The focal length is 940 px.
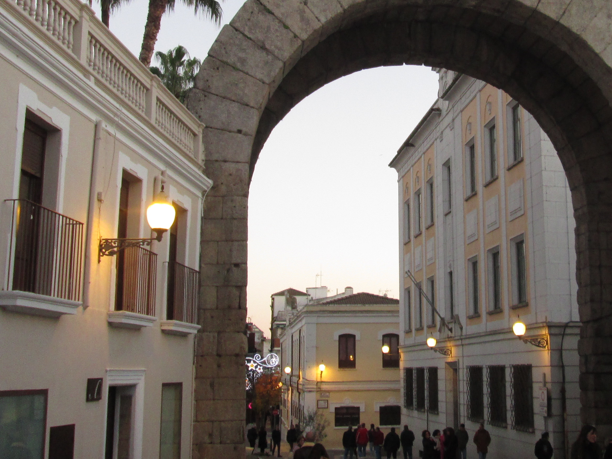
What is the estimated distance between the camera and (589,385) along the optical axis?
17.5 meters

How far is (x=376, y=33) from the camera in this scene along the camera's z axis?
18311 millimetres

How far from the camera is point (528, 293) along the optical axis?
75.1 ft

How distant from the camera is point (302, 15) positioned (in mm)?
15338

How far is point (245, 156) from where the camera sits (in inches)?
593

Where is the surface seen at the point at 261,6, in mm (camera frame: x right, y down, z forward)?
(-728, -3633, 15260)

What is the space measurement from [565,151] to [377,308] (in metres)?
30.3

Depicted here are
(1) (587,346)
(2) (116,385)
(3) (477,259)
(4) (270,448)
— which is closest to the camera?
(2) (116,385)

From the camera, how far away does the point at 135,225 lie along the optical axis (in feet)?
38.1

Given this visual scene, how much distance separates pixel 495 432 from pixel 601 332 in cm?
889

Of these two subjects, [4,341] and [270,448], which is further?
[270,448]

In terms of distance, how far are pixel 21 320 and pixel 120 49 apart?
3877 mm

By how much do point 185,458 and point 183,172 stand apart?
4.05 metres

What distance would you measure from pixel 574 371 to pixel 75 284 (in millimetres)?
14450

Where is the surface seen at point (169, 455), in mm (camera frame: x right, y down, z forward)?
(-1770, 2981, 13120)

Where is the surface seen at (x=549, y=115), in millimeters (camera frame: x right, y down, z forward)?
(4903, -2292, 18528)

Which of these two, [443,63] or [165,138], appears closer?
[165,138]

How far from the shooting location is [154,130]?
38.6ft

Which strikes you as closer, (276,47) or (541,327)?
(276,47)

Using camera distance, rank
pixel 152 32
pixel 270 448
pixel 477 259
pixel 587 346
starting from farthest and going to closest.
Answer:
pixel 270 448, pixel 477 259, pixel 152 32, pixel 587 346

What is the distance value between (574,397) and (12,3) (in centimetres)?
1628

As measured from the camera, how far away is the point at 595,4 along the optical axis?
1573cm

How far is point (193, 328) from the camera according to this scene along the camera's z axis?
13.7 meters
